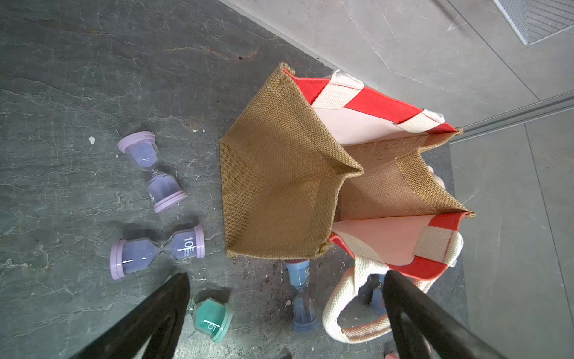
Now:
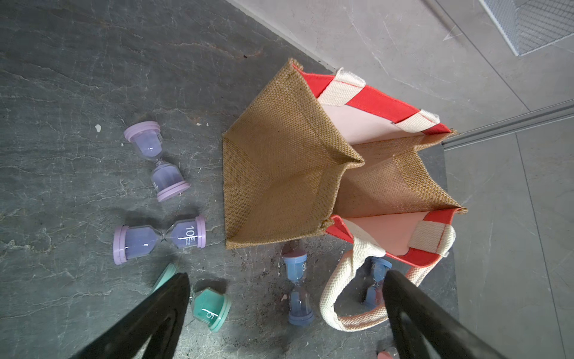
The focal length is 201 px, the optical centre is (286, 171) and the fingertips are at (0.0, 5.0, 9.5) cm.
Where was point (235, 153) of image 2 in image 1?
[233, 159]
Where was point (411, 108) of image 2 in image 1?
[414, 108]
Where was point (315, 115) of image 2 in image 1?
[309, 122]
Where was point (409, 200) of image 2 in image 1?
[413, 204]
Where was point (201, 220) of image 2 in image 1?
[199, 229]
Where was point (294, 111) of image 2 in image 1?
[288, 117]
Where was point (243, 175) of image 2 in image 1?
[241, 181]
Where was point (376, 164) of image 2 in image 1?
[378, 167]
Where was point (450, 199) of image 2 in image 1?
[456, 203]
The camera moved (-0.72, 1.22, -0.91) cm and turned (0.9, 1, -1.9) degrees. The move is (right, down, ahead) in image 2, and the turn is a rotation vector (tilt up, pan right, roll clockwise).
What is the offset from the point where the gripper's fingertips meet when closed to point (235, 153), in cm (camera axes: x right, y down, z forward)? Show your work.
Match in image 1: (233, 159)
Lens distortion: small
Corrected for the turn = (233, 159) rotated by (-0.9, -1, 1.9) degrees = (230, 160)
Shift in y = 160 - 153 = 7 px, too small to triangulate
Depth by eye ≈ 33.1 cm
Right of the camera ≈ -8.3 cm
Down from the camera ≈ -2.8 cm
From the fingertips = (right, down, depth) - fingertips = (-8.3, -2.8, 33.1) - (0.0, 5.0, 9.5) = (-8.3, -7.8, 23.6) cm
Between the fingers? no
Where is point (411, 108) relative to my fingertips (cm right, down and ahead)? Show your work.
Match in image 1: (414, 108)
Lens distortion: small
Corrected for the turn = (414, 108) rotated by (-0.9, -1, 1.9) degrees = (410, 116)
Shift in y = 116 - 108 = 8 px, too small to triangulate
Depth by eye ≈ 21.9 cm
Right of the camera ≈ 13.7 cm
Down from the camera ≈ -6.5 cm
From the fingertips = (right, down, depth) - fingertips = (13.7, -6.5, 21.9) - (0.0, 5.0, 9.5) = (13.7, -11.5, 12.4) cm
Between the fingers? no
